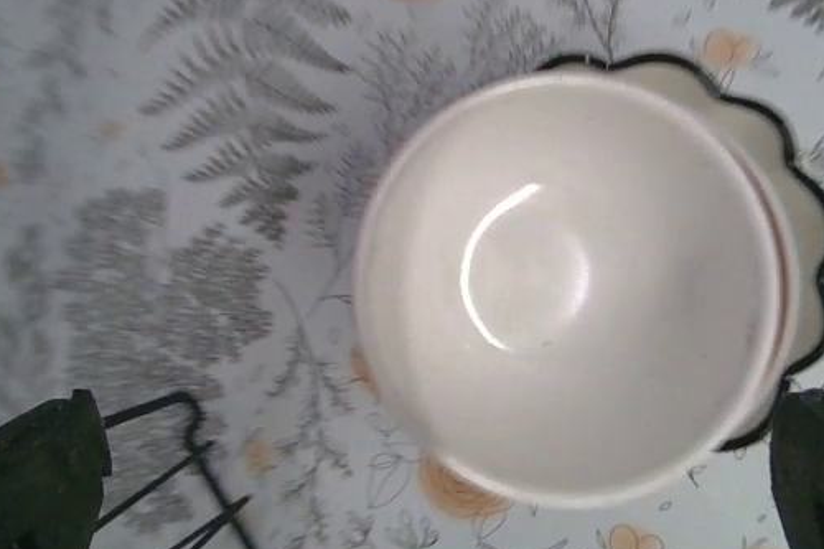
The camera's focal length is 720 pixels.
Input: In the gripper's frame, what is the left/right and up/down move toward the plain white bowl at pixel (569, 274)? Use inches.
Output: 1.8 in to the right / 2.4 in down.
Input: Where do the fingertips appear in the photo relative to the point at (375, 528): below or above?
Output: Above.
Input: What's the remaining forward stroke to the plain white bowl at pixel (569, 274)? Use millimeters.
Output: About 134 mm.
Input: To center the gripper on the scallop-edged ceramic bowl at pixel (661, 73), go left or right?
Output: Right.
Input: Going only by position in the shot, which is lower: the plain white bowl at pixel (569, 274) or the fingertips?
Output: The fingertips.
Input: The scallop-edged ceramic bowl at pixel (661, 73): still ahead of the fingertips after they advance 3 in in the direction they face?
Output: Yes.
